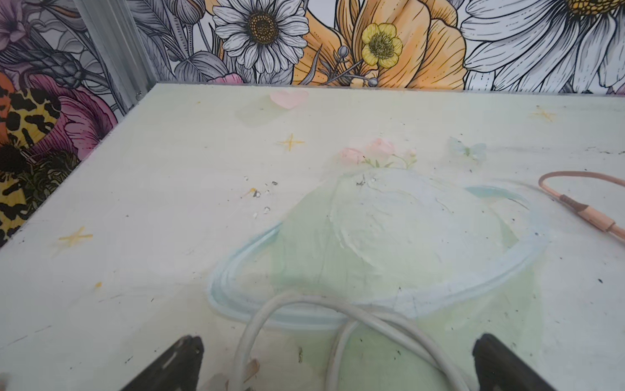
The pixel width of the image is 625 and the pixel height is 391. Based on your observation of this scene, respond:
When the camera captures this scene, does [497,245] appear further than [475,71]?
No

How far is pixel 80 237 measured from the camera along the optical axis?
0.237m

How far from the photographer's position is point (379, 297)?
191mm

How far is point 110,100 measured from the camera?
1.372ft

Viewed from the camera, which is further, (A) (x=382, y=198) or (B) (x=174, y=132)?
(B) (x=174, y=132)

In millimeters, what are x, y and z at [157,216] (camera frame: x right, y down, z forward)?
(-128, 16, 251)

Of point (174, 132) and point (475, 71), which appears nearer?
point (174, 132)

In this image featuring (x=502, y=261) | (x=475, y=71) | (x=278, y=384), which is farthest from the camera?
(x=475, y=71)

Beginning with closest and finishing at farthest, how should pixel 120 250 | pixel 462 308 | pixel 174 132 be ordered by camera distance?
pixel 462 308
pixel 120 250
pixel 174 132

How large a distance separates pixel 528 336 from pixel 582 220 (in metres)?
0.132

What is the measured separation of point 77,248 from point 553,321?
0.342 meters

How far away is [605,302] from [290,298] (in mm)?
219

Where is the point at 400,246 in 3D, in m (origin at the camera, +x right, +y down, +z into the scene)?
(0.070, 0.037, 0.218)

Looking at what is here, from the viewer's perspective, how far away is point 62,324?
19.2cm

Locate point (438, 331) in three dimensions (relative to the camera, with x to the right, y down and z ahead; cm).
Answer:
(8.1, 8.1, 17.5)

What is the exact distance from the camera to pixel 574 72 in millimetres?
393

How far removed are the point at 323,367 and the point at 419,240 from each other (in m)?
0.114

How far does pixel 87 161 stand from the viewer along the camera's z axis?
0.987 ft

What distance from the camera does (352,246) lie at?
0.220m

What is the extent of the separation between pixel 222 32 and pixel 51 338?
1.215ft

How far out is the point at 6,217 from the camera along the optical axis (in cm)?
29.4

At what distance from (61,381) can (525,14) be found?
0.562 meters

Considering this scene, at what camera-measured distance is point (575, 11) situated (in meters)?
0.342
